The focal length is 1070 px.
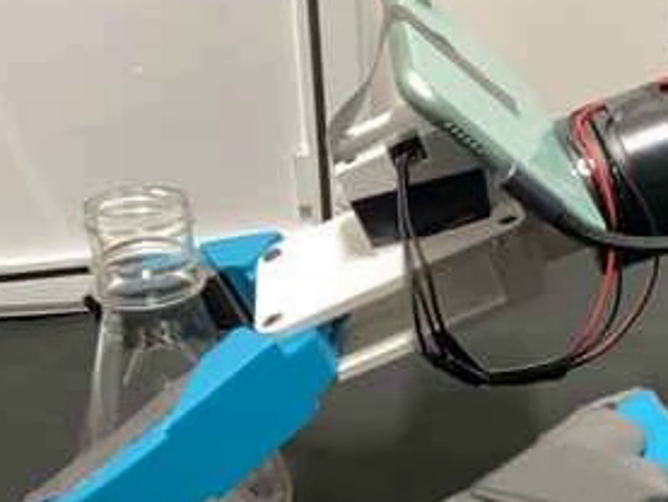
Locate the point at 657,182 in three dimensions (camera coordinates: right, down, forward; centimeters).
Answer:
(11.1, -2.4, 36.2)

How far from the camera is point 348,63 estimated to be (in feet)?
2.041

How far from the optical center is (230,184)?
638 millimetres

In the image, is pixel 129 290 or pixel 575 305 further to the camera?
pixel 575 305

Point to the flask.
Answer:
(148,278)

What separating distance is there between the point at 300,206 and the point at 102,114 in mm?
118

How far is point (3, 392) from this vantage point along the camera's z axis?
54.1cm

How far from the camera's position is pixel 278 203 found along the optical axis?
0.646 meters

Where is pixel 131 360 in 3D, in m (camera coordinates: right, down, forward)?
(-0.070, 0.039, 0.391)

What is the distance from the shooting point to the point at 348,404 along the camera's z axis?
1.657 feet

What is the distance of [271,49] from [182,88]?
5.3 centimetres

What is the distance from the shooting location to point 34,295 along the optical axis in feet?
2.051

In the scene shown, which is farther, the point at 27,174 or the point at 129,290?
the point at 27,174

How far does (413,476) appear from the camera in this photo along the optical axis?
439mm

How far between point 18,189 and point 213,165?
0.103 metres

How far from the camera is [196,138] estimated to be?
627 mm

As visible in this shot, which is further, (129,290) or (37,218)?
(37,218)

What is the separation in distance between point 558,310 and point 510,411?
12.3cm
